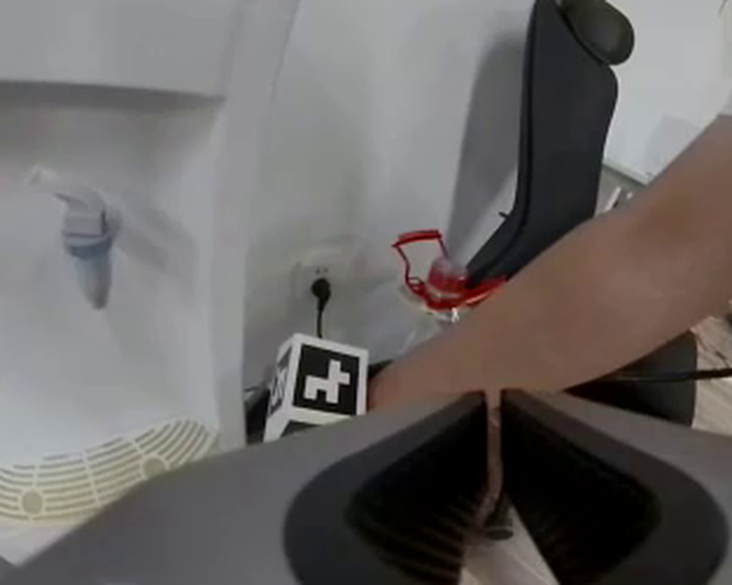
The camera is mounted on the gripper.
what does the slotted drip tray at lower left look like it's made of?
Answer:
Cream-colored plastic
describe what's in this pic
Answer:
A wrist or gripper camera view shows a bare arm reaching past a white water dispenser, with a black and white marker cube, a clear bottle with a red handle, a wall plug and a black chair nearby.
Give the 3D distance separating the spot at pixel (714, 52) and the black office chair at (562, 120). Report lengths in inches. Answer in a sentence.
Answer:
Between the spot at pixel (714, 52) and the black office chair at (562, 120), the distance is 98.1 inches.
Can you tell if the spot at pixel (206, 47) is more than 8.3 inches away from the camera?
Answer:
no
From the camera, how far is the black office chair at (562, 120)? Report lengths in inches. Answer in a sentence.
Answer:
The black office chair at (562, 120) has a depth from the camera of 22.1 inches.
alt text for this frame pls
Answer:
A person's arm reaches down beside a white water dispenser, seen over a dark gripper.
